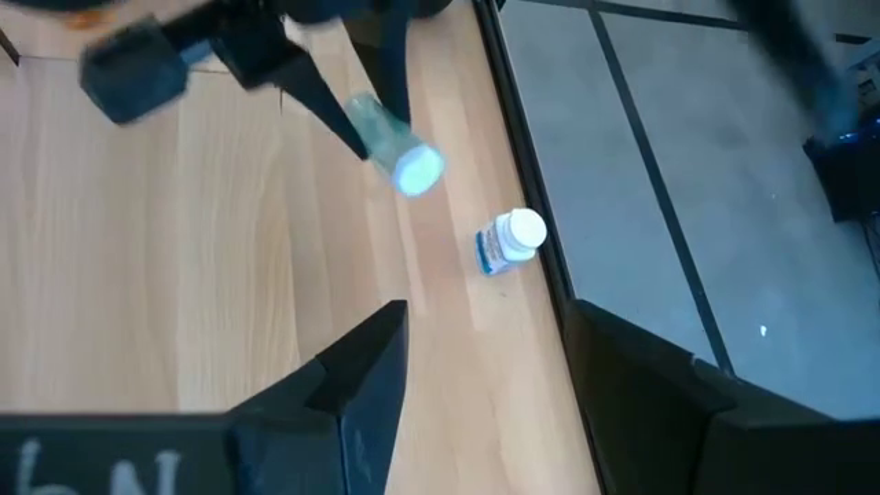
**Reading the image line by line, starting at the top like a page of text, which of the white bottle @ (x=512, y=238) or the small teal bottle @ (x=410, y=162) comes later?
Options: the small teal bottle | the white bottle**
the white bottle

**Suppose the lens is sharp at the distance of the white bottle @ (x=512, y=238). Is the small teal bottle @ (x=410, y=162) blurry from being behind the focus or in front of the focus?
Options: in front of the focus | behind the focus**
in front of the focus

